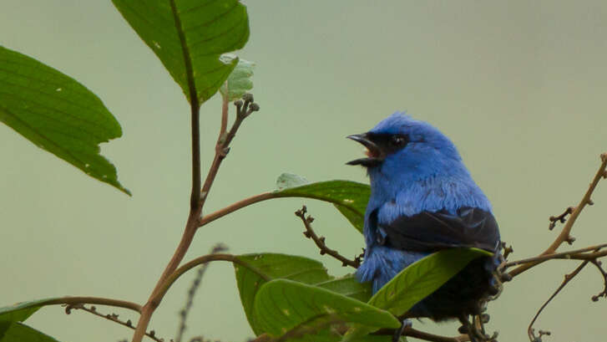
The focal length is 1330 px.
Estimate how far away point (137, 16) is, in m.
0.38
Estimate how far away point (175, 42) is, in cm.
38.4
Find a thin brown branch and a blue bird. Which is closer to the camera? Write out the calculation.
Thin brown branch: pixel (590, 189), depth ≈ 41.9 cm
Blue bird: pixel (424, 214), depth ≈ 50.9 cm
Depths: 41.9 < 50.9
Answer: thin brown branch
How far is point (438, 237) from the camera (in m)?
0.49
